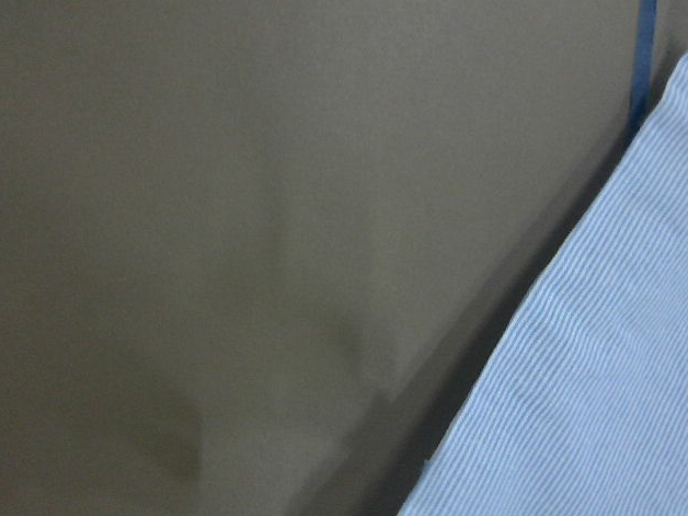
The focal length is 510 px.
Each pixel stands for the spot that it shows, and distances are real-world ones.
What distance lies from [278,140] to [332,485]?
4.60 inches

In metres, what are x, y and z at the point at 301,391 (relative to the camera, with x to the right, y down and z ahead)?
(-0.014, 0.044, 0.169)

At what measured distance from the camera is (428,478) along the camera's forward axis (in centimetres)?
16.1

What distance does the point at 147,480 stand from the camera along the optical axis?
0.507 feet

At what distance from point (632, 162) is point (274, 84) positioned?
0.141 metres

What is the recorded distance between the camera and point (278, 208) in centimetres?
16.7

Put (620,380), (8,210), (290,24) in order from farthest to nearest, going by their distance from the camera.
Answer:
(620,380) → (290,24) → (8,210)

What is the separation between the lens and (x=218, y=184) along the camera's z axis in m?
0.161

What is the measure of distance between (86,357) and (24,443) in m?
0.029

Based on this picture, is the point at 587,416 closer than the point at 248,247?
No

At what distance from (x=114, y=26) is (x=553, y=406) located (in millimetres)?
191

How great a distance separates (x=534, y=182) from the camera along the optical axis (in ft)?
0.642

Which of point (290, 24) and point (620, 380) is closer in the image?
point (290, 24)

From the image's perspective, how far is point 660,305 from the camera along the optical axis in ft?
0.658

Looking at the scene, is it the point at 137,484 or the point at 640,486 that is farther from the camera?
the point at 640,486

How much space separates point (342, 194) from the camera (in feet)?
0.568

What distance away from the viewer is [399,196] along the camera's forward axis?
0.179 metres

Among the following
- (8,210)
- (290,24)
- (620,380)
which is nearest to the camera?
(8,210)

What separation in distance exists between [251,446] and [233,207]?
7.7 cm

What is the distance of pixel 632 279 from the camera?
19.5 cm

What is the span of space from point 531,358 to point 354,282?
69 mm

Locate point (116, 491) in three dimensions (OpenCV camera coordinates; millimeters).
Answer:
(-68, 70, 152)

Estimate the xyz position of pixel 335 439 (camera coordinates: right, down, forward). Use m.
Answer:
(-0.003, 0.062, 0.172)
